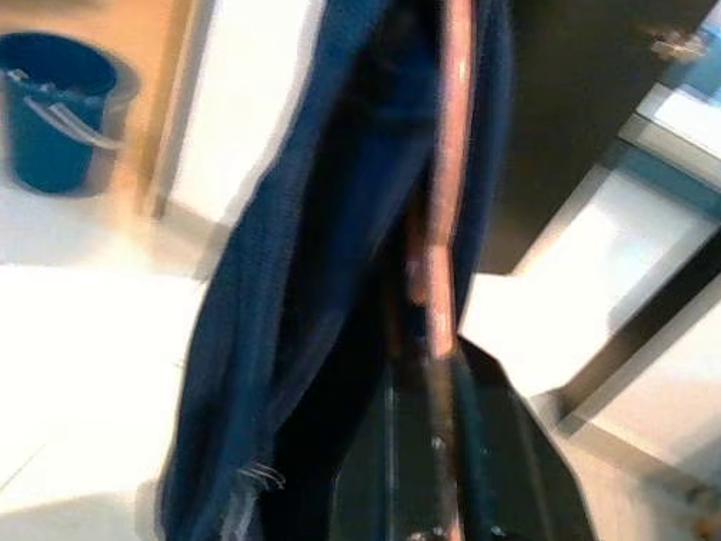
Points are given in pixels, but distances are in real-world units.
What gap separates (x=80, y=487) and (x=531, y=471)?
984mm

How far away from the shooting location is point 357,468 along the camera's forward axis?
77 millimetres

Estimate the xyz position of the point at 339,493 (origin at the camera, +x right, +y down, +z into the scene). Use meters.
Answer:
(-0.003, 0.029, 0.076)

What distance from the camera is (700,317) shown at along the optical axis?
42.37 inches

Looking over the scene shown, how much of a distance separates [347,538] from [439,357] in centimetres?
3.3

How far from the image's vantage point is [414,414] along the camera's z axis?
81 mm

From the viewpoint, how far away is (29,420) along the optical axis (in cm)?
92.8

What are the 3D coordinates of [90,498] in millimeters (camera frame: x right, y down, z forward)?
(-409, 347, 889)

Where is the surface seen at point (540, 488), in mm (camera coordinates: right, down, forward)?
(23, 27, 71)

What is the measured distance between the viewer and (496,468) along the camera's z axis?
7.2 cm

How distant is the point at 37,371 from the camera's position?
98.1cm

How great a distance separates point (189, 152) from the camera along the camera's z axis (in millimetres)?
1192

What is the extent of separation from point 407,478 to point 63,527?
0.96 m

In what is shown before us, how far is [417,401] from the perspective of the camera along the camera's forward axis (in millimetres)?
83

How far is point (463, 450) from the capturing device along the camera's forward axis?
0.07 m

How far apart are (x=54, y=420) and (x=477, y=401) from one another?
102.0 centimetres
